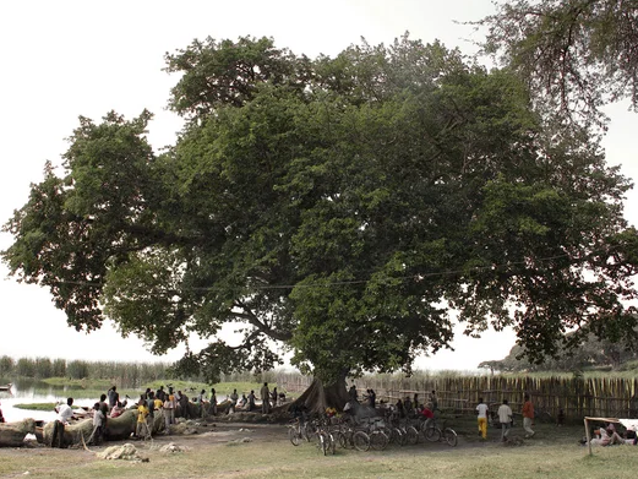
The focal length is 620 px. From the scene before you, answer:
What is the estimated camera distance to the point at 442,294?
2465 cm

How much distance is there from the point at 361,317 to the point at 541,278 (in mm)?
8856

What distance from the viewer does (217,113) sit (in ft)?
76.9

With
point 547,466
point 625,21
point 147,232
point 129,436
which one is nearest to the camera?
point 625,21

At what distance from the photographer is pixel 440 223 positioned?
76.9 ft

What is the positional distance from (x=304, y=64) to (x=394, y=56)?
4522 millimetres

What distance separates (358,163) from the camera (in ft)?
72.0

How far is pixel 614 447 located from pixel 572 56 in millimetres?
11135

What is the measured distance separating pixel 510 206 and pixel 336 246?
20.6 ft

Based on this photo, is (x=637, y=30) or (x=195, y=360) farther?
(x=195, y=360)

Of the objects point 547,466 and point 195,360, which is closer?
point 547,466

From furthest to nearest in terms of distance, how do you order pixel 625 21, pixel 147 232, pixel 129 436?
pixel 147 232
pixel 129 436
pixel 625 21

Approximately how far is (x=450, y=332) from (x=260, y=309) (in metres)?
8.27

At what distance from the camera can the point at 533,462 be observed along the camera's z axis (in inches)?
607

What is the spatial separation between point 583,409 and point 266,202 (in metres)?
15.6

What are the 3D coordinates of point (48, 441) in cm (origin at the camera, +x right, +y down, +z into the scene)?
(-831, 620, 1886)

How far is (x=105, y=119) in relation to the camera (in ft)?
77.5

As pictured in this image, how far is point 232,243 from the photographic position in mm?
24067

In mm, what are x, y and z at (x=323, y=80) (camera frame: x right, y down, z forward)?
(212, -6982, 27135)

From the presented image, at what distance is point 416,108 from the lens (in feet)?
74.0

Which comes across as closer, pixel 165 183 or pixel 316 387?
pixel 165 183

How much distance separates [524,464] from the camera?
1500 cm

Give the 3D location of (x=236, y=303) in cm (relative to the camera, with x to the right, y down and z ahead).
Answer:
(-353, 274, 2656)
